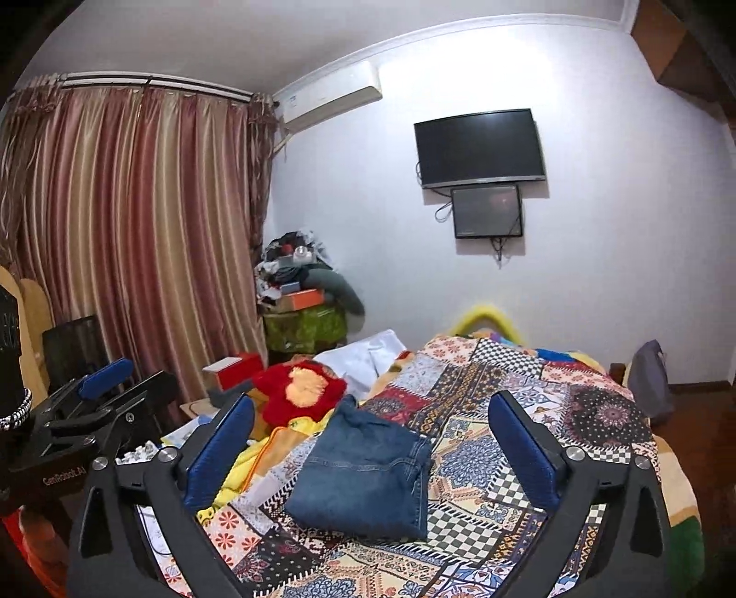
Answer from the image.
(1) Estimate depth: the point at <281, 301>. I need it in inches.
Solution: 68.8
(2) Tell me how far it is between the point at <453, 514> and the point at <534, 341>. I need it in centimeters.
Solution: 144.8
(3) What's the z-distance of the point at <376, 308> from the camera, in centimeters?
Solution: 203.3
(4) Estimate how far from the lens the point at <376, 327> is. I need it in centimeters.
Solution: 207.0
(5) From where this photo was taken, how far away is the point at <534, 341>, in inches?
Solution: 59.7
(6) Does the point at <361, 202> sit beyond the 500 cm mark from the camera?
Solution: No
